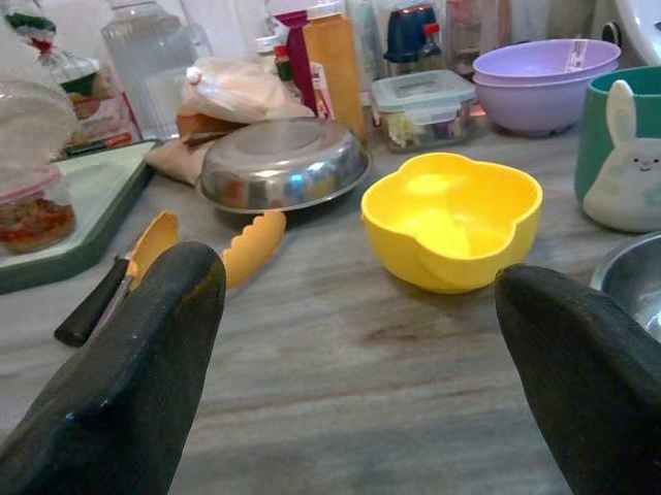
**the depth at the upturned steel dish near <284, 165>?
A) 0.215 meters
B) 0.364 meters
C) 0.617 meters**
B

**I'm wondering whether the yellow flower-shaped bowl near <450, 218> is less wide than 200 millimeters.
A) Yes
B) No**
A

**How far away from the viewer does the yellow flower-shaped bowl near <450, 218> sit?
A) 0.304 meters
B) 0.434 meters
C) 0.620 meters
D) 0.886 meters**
A

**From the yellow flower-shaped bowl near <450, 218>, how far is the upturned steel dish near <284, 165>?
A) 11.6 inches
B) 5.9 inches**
B

